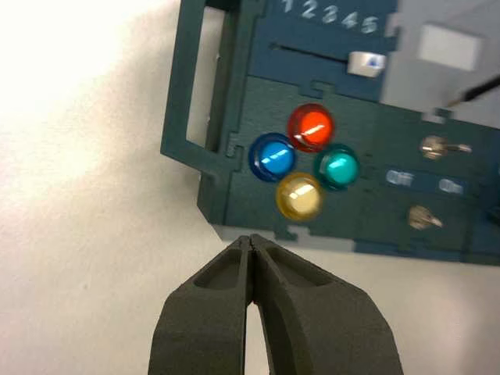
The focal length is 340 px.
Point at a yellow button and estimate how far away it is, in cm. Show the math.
Pixel: (299, 196)
Edge pixels: (299, 172), (299, 220)
Span in pixels = 220 - 172 = 48 px
True span ~ 3.5 cm
Distance from the camera = focal length * true span / span in pixels = 340 * 3.5 / 48 = 24.8 cm
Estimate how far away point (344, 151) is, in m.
0.241
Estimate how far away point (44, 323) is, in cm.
29.5
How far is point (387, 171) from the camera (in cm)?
25.2
